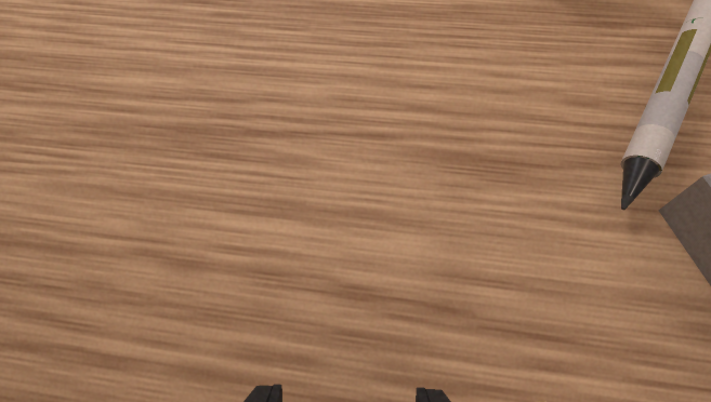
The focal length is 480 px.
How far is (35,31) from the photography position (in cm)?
20.1

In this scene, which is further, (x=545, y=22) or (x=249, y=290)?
(x=545, y=22)

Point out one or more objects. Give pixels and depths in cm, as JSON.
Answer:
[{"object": "marker", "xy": [677, 81], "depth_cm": 16.0}]

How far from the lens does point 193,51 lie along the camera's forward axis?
7.55 inches

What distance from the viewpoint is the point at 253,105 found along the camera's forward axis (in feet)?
0.587

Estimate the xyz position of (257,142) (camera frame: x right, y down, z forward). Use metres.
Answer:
(-0.036, -0.021, 0.172)

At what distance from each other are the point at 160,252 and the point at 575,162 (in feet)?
0.463

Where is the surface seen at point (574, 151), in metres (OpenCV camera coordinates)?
(0.074, -0.017, 0.164)

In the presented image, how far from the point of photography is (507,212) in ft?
0.511

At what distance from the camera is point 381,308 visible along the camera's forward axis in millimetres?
144

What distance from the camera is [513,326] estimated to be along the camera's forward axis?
140mm

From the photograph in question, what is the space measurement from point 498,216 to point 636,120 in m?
0.062

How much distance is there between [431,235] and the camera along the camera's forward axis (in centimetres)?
15.4

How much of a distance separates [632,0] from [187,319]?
0.203 metres

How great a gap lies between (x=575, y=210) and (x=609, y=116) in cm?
4.0

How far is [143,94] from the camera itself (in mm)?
184
